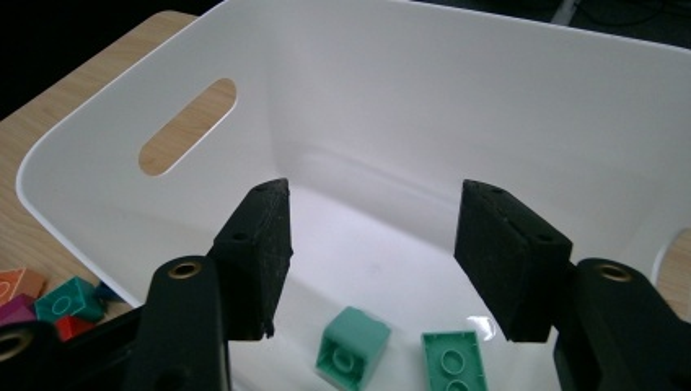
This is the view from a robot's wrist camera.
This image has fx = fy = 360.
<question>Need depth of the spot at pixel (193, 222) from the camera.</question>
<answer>I'd say 0.246 meters.</answer>
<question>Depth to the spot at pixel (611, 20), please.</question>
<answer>Close to 1.417 meters.</answer>
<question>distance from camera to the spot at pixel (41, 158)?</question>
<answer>Maybe 0.157 meters.</answer>
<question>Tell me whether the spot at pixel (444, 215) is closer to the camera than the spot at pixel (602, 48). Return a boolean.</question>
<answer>False</answer>
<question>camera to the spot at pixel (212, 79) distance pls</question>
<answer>Looks like 0.226 meters.</answer>
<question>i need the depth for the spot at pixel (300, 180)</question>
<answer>It's 0.309 meters away.</answer>
